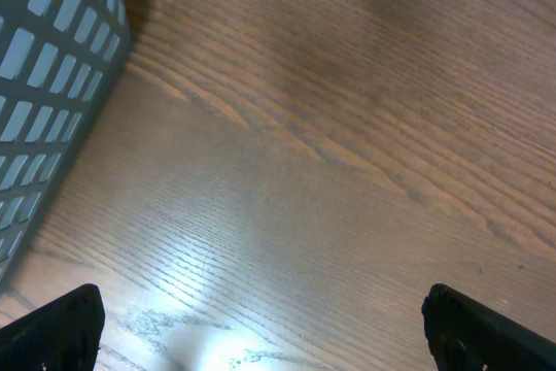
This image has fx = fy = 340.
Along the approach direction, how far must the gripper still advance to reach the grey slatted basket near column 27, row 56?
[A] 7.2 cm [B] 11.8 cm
B
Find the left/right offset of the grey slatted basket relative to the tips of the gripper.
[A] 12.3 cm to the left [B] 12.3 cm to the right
A
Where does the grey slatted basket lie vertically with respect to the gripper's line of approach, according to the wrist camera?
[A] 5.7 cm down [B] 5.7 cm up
B
